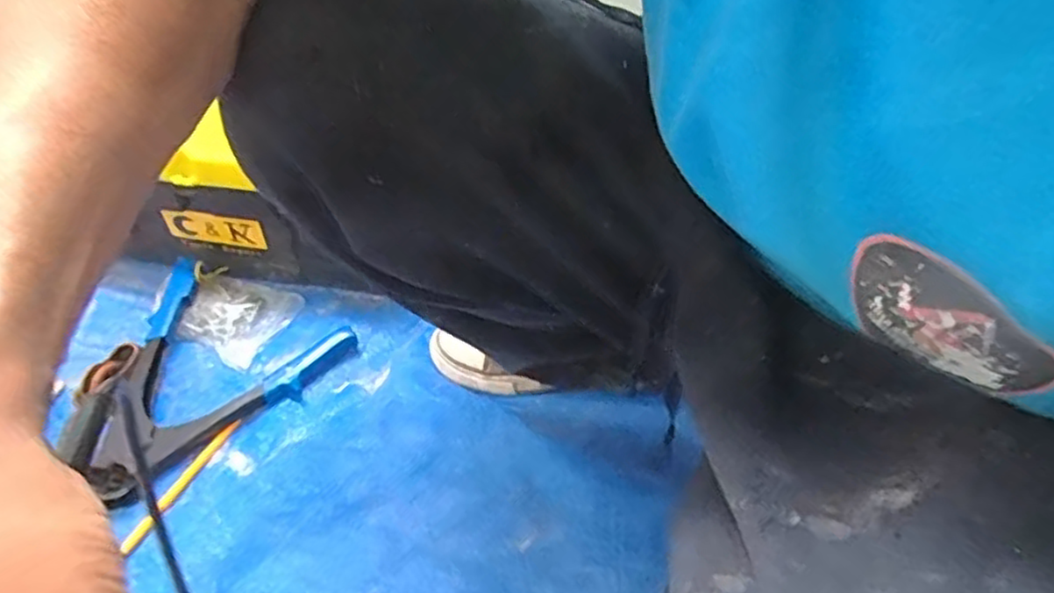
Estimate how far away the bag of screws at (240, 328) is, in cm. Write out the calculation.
Edges: (200, 277), (292, 321)
Real size ≈ 10.5 cm
Apparent size = sqrt((292 - 200)^2 + (321 - 277)^2) = 102 px
Focal length ≈ 680 px
Distance = focal length * real size / apparent size = 680 * 10.5 / 102 = 70.0 cm
